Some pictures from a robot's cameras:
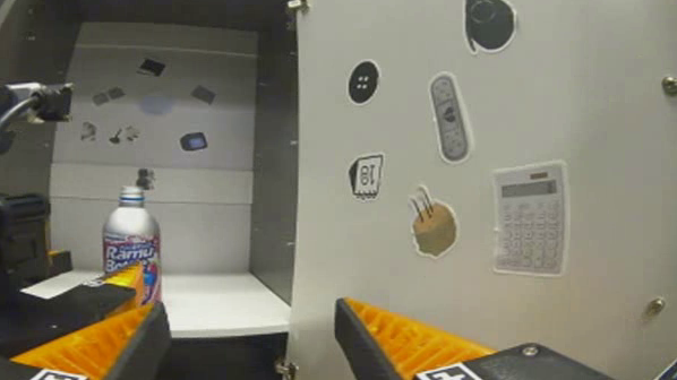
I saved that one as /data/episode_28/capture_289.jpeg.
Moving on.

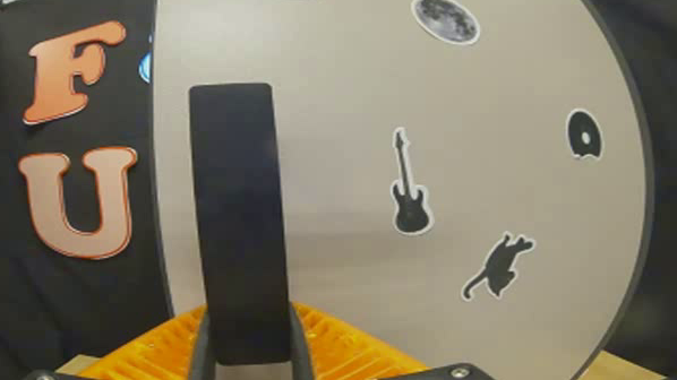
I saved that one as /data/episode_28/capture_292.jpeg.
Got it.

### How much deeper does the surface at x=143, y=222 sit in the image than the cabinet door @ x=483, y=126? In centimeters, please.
Roughly 48.1 cm

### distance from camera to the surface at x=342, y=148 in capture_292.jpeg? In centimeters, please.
Roughly 18.7 cm

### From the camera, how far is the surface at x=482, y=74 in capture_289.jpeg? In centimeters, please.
Roughly 16.9 cm

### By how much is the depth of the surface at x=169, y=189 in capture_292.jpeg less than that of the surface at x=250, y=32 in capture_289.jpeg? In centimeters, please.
54.7 cm

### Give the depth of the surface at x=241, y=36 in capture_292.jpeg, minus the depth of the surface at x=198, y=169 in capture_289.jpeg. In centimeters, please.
-47.7 cm

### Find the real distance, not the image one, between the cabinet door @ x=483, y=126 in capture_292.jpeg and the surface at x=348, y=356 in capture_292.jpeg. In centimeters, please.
Roughly 17.0 cm

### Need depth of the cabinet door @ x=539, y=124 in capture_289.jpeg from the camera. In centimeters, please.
Roughly 14.2 cm

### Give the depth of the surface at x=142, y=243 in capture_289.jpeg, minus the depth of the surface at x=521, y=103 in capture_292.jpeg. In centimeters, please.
16.0 cm

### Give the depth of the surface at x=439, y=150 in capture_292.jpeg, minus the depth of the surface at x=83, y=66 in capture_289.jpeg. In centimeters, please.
-33.8 cm

